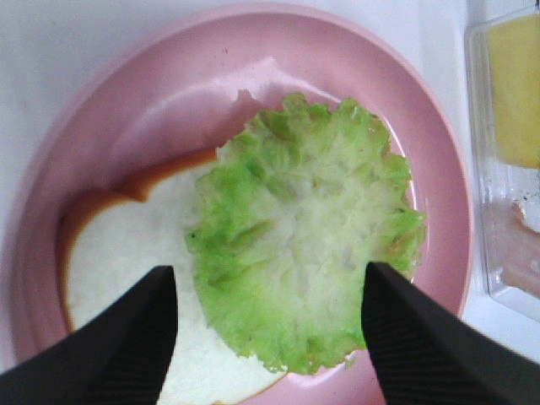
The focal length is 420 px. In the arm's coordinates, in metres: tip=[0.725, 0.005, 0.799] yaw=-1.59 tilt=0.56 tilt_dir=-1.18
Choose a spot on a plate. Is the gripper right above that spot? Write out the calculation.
Plate: pixel (182, 92)
Spot straight below the gripper: (214, 255)
Error right in the image ≈ -0.004 m
Error up in the image ≈ 0.060 m
Image right, in the arm's axes = (cos(yaw), sin(yaw)) = (cos(-1.59), sin(-1.59)) = (-0.019, -1.000)
Image up, in the arm's axes = (-sin(yaw), cos(yaw)) = (1.000, -0.019)
Move = error right · image right + error up · image up = -0.004 · (-0.019, -1.000) + 0.060 · (1.000, -0.019) = (0.060, 0.003) m
Goal = tip + move = (0.725, 0.005) + (0.060, 0.003) = (0.785, 0.008) m
Length of the move = √(0.060² + 0.003²) = 0.060 m
Lined up (within 0.02 m)? 0.060 ≥ 0.02, so no
